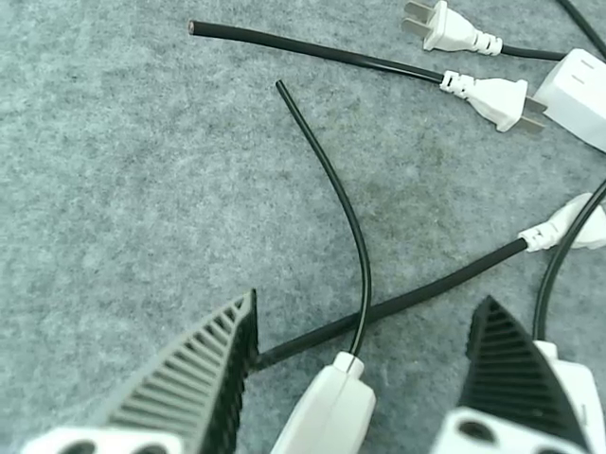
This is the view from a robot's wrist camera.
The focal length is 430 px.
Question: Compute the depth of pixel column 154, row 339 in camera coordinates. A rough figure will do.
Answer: 6 inches

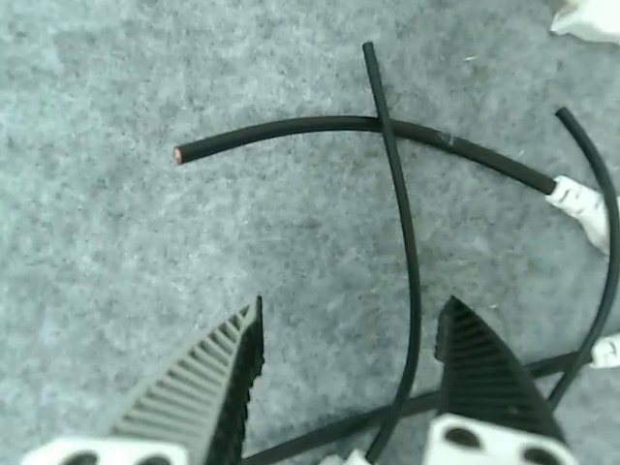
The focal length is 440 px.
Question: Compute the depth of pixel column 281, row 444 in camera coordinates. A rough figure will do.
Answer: 6 inches

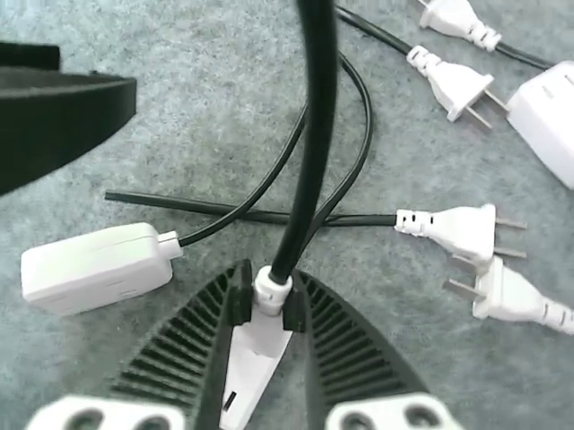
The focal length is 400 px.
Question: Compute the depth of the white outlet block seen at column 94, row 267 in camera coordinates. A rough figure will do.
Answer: 6 inches

